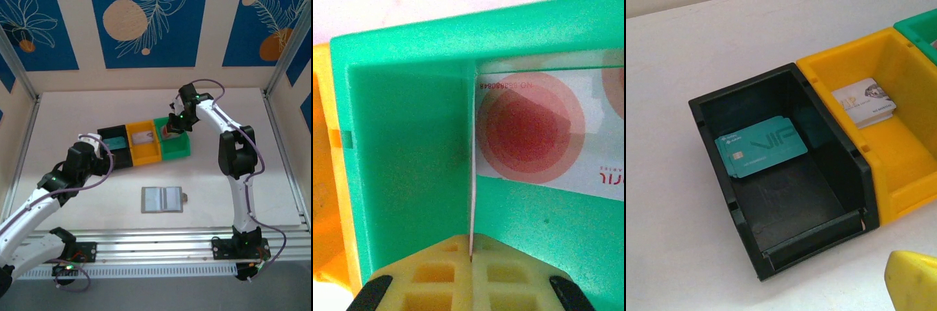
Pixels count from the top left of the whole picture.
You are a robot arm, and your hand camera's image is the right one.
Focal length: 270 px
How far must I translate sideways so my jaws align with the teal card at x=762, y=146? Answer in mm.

For the teal card at x=762, y=146: 17 millimeters to the right.

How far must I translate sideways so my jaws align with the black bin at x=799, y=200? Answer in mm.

For the black bin at x=799, y=200: 56 millimeters to the right.

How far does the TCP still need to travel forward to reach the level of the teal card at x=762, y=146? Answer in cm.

That'd be 22.4 centimeters.

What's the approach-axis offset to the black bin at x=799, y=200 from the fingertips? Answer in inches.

7.0 inches ahead.

